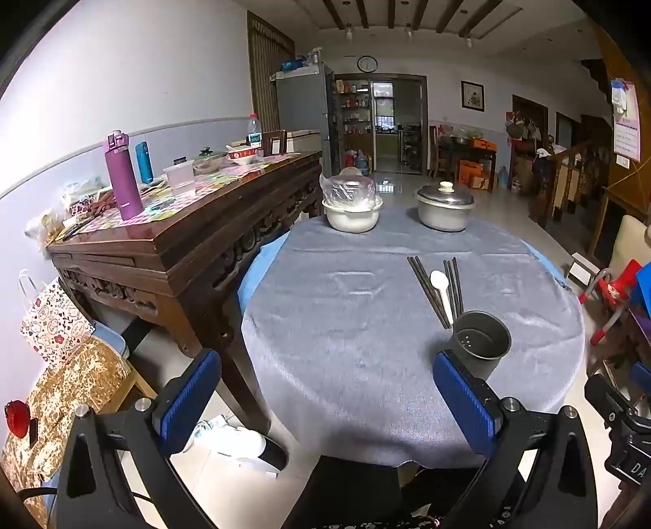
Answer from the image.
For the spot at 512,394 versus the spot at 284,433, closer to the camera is the spot at 512,394.
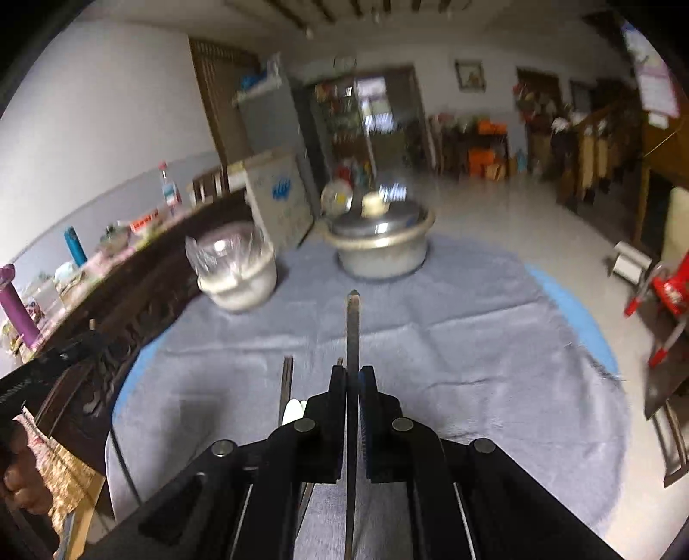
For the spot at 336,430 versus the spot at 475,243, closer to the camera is the spot at 336,430.
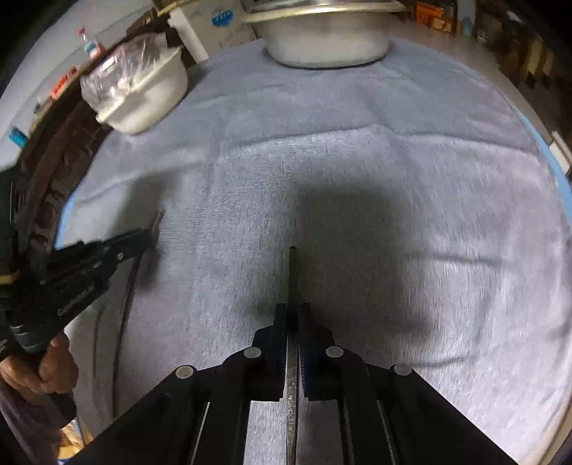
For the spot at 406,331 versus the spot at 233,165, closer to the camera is the spot at 406,331.
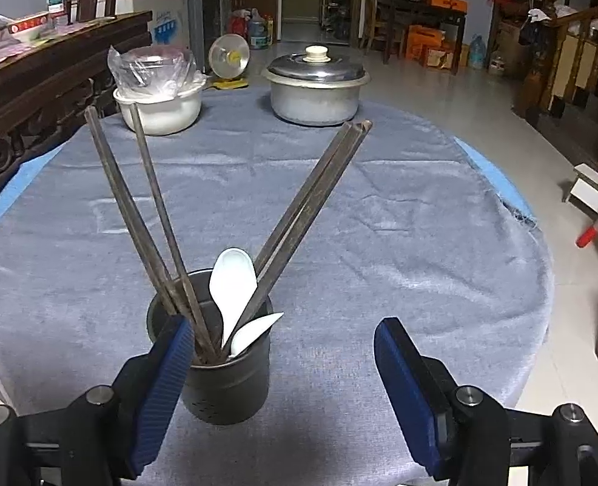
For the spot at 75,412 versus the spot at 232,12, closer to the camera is the spot at 75,412.
